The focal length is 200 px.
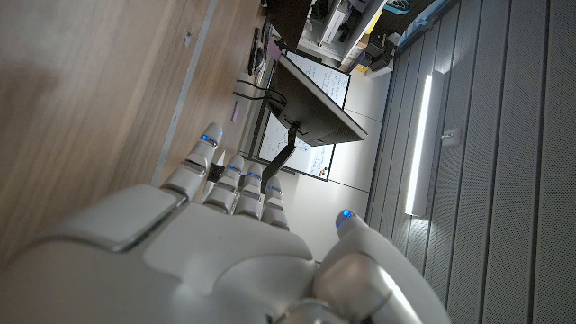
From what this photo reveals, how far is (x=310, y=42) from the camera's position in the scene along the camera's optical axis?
2341 mm

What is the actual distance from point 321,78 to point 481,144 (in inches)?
59.09

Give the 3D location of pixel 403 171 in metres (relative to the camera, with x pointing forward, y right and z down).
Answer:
(2.039, 1.222, 0.044)

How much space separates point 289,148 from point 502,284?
130.9 centimetres

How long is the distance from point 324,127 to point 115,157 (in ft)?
2.255

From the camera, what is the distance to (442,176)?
1.588 m

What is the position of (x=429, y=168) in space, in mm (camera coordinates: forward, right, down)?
(1719, 1255, 15)

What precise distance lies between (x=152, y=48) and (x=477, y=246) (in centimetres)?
174.9

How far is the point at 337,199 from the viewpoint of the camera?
2428 millimetres

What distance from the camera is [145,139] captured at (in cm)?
19.9

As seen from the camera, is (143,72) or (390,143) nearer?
(143,72)

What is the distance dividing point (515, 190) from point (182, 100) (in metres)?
1.661

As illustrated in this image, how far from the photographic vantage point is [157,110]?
0.208 m

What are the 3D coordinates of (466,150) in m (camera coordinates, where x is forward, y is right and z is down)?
(1.446, 1.323, -0.108)

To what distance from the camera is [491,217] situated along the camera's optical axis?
1184 mm

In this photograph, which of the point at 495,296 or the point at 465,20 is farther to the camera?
the point at 465,20

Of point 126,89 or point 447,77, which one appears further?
point 447,77

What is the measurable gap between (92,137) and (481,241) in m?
1.756

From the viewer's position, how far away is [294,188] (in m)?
2.370

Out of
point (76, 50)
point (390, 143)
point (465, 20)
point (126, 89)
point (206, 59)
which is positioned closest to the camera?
point (76, 50)

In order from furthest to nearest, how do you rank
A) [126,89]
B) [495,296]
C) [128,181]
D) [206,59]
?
[495,296], [206,59], [128,181], [126,89]

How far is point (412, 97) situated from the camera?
2.207 meters

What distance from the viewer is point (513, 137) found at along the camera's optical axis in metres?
1.182
